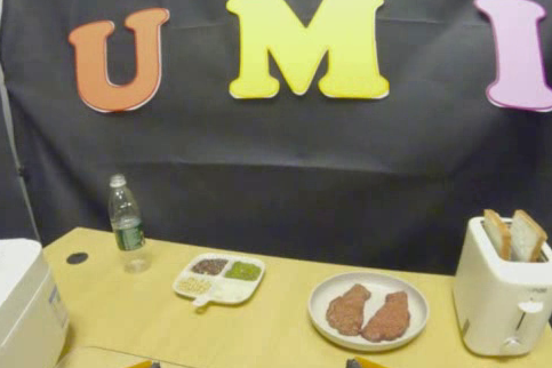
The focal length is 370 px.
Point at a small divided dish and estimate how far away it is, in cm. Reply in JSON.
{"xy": [221, 277], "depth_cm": 74.5}
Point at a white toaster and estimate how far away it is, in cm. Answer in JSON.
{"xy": [504, 290], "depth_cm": 40.4}
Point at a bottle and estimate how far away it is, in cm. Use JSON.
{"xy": [124, 208], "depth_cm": 72.2}
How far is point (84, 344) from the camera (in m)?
0.568
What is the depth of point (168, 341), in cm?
57.9
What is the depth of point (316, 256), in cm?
91.2
